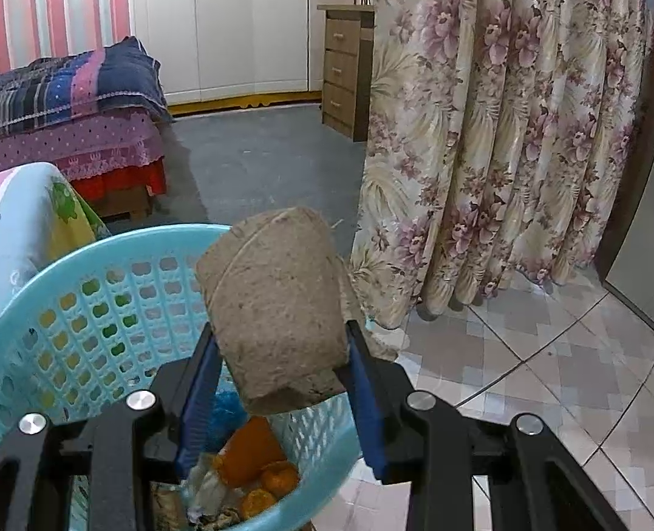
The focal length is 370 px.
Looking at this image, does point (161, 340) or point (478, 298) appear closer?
point (161, 340)

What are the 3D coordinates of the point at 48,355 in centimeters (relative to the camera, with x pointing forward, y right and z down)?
(21.7, -20.3, 7.3)

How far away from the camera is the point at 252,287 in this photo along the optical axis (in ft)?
0.372

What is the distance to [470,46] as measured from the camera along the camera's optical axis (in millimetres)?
494

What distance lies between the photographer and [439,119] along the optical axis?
537 mm

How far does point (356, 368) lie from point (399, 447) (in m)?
0.032

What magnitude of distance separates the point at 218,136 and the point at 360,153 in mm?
789

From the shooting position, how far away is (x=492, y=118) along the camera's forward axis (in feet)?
1.918

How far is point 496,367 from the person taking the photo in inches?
31.71

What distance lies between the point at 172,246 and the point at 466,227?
60.5 cm

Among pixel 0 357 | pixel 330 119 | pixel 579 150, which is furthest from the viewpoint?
pixel 330 119

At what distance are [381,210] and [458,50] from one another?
317 mm

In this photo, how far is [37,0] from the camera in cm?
161.7

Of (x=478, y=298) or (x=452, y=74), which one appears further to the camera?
(x=478, y=298)

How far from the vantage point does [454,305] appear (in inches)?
37.35

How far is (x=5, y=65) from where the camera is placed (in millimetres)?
1768

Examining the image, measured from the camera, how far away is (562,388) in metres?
0.750

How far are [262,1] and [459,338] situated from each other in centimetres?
235.8

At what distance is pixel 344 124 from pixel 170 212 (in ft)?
3.764

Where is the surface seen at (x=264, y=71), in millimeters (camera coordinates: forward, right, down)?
(2330, -410, -1344)

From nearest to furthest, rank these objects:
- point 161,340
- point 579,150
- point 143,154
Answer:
1. point 161,340
2. point 579,150
3. point 143,154

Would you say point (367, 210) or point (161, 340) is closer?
point (161, 340)

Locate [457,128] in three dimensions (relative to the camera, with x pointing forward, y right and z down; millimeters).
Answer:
(582, 228, -226)
